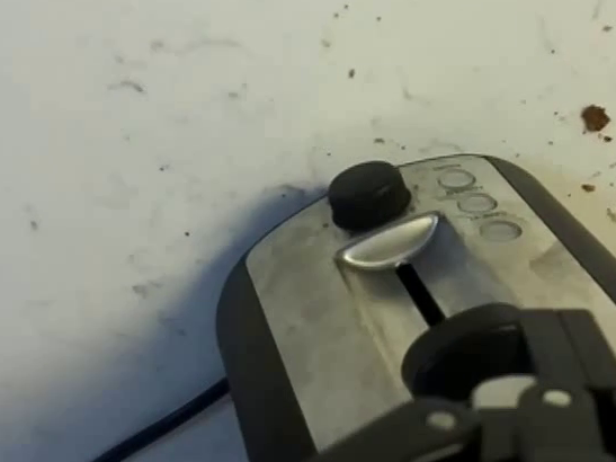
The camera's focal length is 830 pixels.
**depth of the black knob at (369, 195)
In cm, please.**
It's roughly 28.2 cm from the lens.

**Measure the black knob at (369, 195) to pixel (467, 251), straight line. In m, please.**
Just about 0.042 m.

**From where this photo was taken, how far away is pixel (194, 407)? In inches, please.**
14.3 in, roughly.

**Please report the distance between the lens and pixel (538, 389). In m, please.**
The camera is 0.131 m from pixel (538, 389).

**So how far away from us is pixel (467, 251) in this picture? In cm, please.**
Estimated at 26.0 cm.

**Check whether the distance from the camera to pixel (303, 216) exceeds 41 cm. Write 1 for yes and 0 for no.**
0

